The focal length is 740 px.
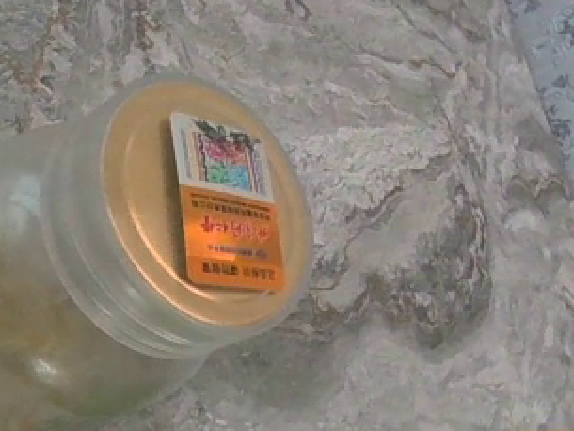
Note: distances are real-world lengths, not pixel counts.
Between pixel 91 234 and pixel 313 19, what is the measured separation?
247 millimetres

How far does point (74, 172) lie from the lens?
96mm

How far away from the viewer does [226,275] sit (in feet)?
0.332

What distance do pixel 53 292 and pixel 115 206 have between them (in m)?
0.017

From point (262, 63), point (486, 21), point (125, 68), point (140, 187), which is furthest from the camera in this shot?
point (486, 21)

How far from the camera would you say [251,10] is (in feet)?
0.960

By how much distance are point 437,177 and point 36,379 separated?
10.61 inches

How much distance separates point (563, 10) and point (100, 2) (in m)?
0.412

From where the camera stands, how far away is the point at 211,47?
0.268 metres

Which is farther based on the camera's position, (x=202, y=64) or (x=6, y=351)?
(x=202, y=64)

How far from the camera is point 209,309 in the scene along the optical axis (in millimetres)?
99

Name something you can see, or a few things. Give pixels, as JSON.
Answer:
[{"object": "clear jar", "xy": [12, 313]}]

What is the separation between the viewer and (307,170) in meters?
0.284

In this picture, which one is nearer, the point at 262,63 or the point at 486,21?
the point at 262,63

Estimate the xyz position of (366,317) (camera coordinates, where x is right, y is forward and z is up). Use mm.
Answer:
(30, 278, -39)

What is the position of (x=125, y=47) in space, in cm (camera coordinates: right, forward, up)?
(-5.1, 23.8, 5.2)

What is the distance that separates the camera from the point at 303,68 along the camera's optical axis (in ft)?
0.999

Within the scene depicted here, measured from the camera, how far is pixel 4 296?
4.11 inches
